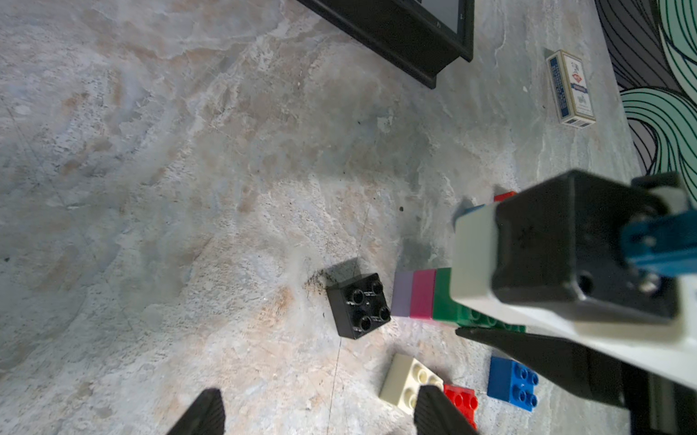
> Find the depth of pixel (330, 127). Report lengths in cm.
I'd estimate 23.4 centimeters.
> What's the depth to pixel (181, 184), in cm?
It's roughly 16.8 centimeters from the lens.
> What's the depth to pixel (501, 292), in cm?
9.2 centimeters, roughly.
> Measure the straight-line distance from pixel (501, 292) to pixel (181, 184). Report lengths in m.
Around 0.163 meters.
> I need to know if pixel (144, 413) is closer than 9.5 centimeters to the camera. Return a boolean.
False
